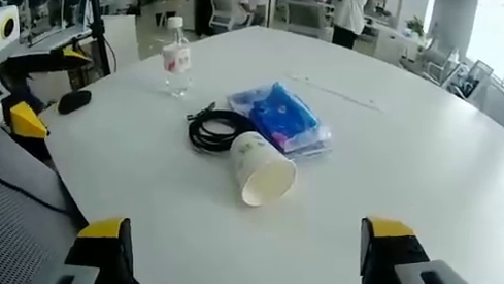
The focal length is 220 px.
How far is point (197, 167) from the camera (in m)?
0.314
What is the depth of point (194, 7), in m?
3.756
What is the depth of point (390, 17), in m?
3.937
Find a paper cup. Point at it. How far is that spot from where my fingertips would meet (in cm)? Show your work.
Where the fingertips would meet: pixel (263, 215), depth ≈ 12.8 cm
Paper cup: pixel (266, 175), depth ≈ 24.7 cm
Ahead = object depth − fingertip depth = 24.7 − 12.8 = 11.9 cm
Right of the fingertips ≈ 1.3 cm
Down from the fingertips ≈ 0.0 cm
Straight-line distance = √(ahead² + right² + down²) = √(11.9² + 1.3² + 0.0²) = 12.0 cm
